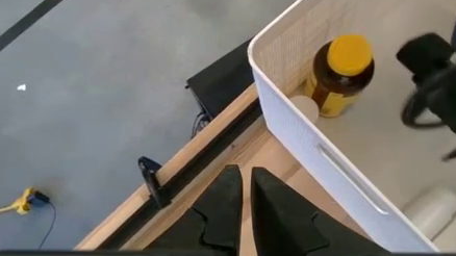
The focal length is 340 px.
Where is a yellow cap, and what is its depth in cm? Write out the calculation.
Pixel: (349, 53)
Opposite edges: (327, 55), (372, 55)
Apparent size = 372 − 327 = 45 px
Physical size ≈ 4.9 cm
Distance = focal length × physical size ÷ apparent size = 340 × 4.9 ÷ 45 = 37.0 cm
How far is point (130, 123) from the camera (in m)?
1.427
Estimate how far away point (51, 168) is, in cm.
141.6
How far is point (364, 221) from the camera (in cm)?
38.3
